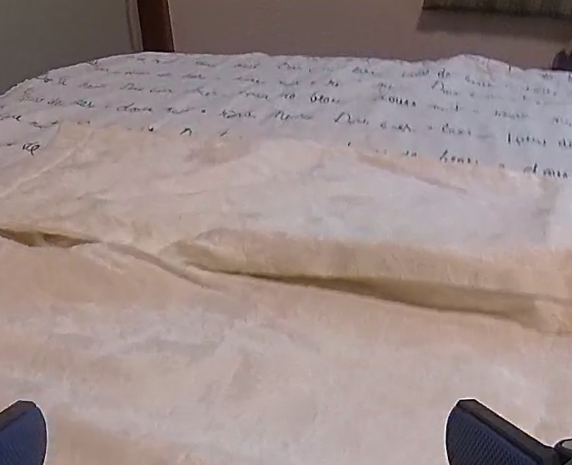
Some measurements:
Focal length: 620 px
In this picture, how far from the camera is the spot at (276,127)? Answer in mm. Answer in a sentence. Judging by eye, the spot at (276,127) is 597 mm from the camera.
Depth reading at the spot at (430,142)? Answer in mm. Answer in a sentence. From the viewpoint of this photo, the spot at (430,142) is 544 mm away.
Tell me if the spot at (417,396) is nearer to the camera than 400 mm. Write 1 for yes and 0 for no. 1
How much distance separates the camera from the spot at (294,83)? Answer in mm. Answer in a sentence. The distance between the camera and the spot at (294,83) comes out to 734 mm.
